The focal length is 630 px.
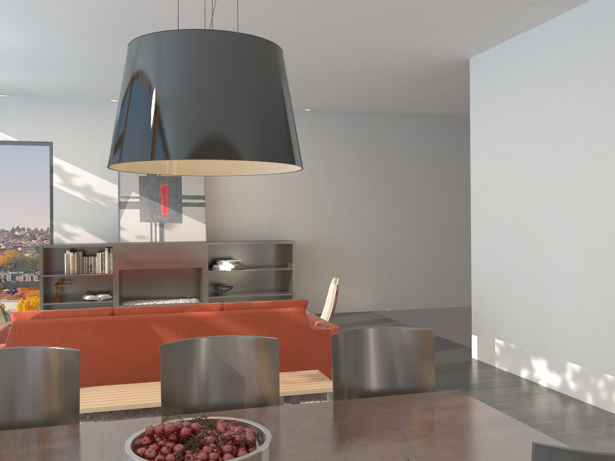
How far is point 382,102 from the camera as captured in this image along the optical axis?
8937mm

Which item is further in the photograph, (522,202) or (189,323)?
(522,202)

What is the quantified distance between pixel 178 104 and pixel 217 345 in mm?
1312

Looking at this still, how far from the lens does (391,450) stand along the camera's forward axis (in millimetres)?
2010

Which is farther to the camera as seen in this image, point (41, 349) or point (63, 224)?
point (63, 224)

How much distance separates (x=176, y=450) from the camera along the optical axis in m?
1.78

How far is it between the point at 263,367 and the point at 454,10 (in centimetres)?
367

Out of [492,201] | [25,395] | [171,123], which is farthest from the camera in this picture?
[492,201]

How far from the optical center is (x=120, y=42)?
232 inches

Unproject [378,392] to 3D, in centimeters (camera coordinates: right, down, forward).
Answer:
(31, 71, 278)

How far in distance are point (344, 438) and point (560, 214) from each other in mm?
3759

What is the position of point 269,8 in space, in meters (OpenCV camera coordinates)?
(-0.30, -1.77, 4.96)

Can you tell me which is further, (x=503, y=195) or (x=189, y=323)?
(x=503, y=195)

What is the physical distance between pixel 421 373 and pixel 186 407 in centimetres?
102

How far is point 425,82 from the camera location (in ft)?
25.3

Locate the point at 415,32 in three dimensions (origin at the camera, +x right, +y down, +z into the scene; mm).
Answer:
(979, -1792, 5642)

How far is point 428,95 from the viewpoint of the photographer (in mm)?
8499

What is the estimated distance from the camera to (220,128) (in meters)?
1.59

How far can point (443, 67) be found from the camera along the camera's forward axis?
6929 millimetres

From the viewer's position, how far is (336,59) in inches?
259

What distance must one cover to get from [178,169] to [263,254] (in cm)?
732

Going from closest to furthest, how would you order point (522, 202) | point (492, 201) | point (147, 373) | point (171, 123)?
point (171, 123) → point (147, 373) → point (522, 202) → point (492, 201)

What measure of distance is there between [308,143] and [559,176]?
5033mm
